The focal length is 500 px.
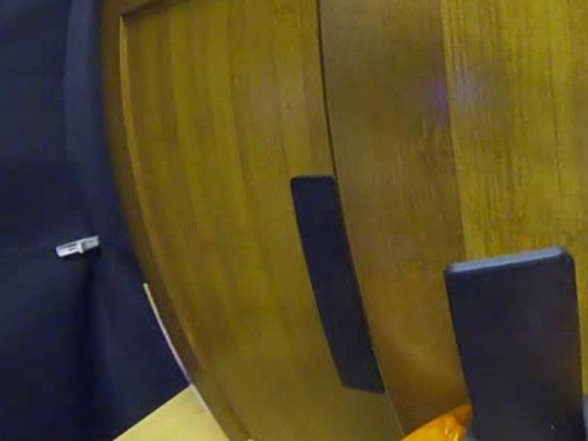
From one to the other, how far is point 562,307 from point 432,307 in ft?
0.129

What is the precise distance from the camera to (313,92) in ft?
0.637

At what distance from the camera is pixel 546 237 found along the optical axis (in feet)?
0.402

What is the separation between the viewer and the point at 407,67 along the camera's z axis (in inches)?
4.58

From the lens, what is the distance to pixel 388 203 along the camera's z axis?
12.6cm

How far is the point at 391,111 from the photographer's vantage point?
12.0 cm

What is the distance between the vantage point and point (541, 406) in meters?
0.102

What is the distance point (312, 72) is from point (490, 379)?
0.146 m

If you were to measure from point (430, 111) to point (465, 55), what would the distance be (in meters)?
0.019

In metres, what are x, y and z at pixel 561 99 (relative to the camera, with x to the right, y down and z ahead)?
(0.069, -0.037, 0.110)

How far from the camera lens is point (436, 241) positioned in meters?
0.126

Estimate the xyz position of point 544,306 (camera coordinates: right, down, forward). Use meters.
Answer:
(0.056, 0.024, 0.100)

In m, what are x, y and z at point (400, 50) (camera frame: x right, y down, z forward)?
(0.025, -0.049, 0.116)

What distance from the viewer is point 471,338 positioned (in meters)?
0.105

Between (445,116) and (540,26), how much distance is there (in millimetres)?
38

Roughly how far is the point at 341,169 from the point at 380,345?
58 mm

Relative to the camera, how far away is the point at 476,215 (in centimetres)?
12.6

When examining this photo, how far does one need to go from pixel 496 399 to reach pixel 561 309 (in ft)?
0.101
